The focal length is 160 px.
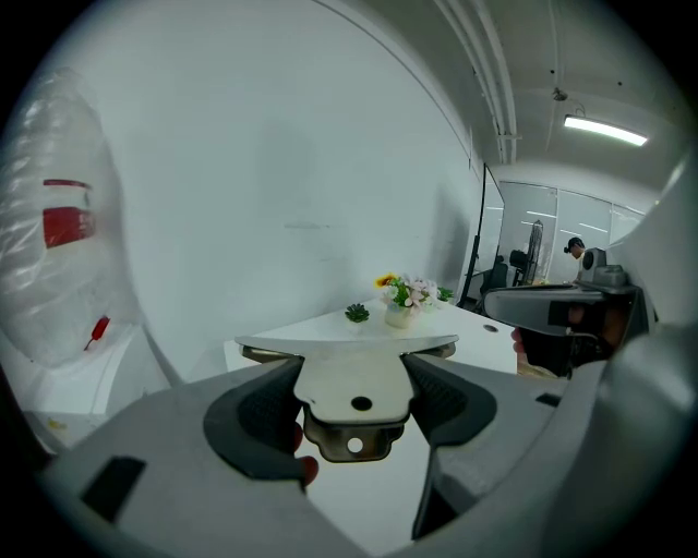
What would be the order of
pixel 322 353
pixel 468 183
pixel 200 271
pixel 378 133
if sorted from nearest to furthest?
pixel 322 353 < pixel 200 271 < pixel 378 133 < pixel 468 183

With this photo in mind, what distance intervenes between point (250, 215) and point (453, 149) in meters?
1.730

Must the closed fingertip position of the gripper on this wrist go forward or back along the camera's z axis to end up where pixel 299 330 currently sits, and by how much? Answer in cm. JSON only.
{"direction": "forward", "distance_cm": 37.1}

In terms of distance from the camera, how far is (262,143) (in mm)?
339

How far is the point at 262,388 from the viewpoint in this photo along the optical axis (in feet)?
0.222

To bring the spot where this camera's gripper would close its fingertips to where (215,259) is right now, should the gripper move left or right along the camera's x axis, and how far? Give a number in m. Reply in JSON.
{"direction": "left", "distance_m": 0.357}

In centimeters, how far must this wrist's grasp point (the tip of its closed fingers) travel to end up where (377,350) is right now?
1.4

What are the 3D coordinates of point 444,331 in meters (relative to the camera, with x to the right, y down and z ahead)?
(0.334, 0.189, 0.526)

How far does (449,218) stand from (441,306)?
1038 mm

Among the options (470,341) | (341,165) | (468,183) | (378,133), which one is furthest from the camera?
(468,183)

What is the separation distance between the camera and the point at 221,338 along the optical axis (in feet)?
1.328

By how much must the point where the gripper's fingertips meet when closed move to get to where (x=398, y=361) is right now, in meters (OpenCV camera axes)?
(0.026, 0.005, -0.004)

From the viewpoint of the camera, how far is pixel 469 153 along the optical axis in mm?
1458

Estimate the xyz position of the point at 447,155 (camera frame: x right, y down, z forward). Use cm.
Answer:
(80.5, -102.7, 105.6)

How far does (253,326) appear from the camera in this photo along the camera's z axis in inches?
18.38

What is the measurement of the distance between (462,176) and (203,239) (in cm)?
215.6

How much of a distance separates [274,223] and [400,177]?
0.671 m

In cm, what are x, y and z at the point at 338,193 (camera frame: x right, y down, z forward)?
(-4.2, -30.4, 54.4)

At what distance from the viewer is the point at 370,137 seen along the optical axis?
1.826 feet

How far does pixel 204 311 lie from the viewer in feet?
1.181

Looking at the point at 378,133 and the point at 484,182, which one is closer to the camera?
the point at 378,133

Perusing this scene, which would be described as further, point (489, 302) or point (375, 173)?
point (375, 173)

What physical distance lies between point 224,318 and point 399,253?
0.849 m

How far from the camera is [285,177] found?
1.357 feet

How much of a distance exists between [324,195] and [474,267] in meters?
1.206

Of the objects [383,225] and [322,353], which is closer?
[322,353]

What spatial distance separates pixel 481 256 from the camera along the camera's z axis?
3.851ft
